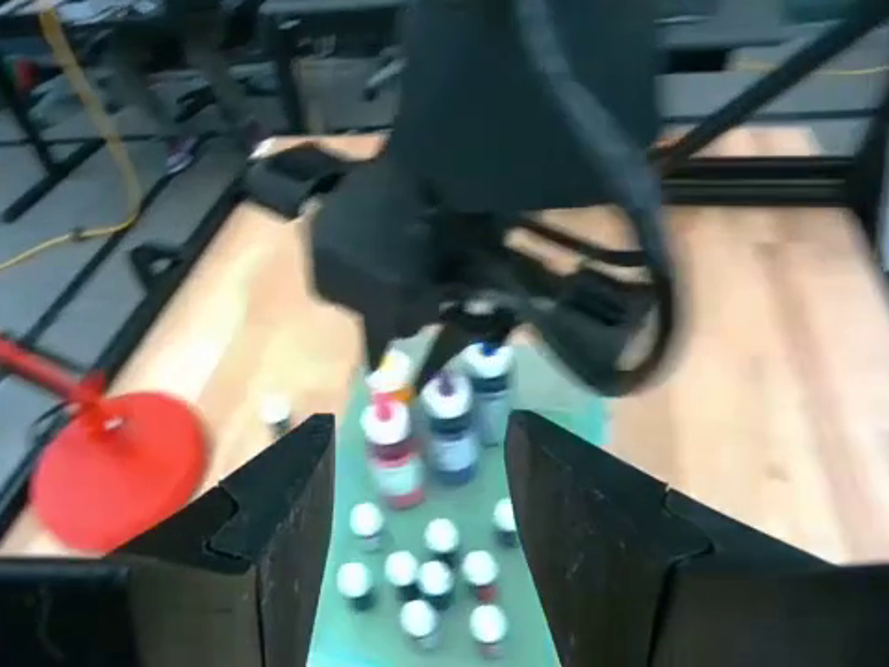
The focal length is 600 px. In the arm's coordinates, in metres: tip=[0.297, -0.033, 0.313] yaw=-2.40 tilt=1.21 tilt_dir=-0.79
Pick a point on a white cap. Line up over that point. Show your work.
White cap: at (489, 623)
Going straight down, the gripper lands: below the image
Offset right in the image ≈ 0.027 m
Offset up in the image ≈ 0.088 m
Image right, in the arm's axes = (cos(yaw), sin(yaw)) = (cos(-2.40), sin(-2.40)) = (-0.737, -0.675)
Image up, in the arm's axes = (-sin(yaw), cos(yaw)) = (0.675, -0.737)
Move = offset right × image right + offset up × image up = 0.027 × (-0.737, -0.675) + 0.088 × (0.675, -0.737) = (0.040, -0.083) m
Target = tip + move = (0.297, -0.033) + (0.040, -0.083) = (0.337, -0.116) m
Length of the move = √(0.040² + (-0.083)²) = 0.092 m
Lined up already (within 0.02 m)? 0.092 ≥ 0.02, so no
